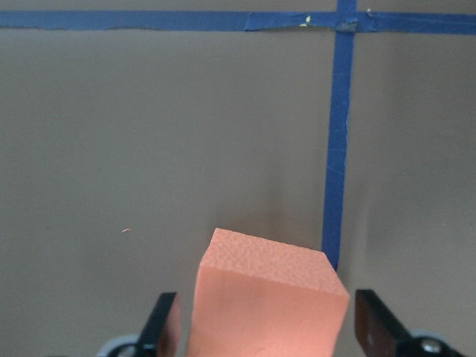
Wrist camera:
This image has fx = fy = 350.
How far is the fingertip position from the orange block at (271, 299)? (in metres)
0.036
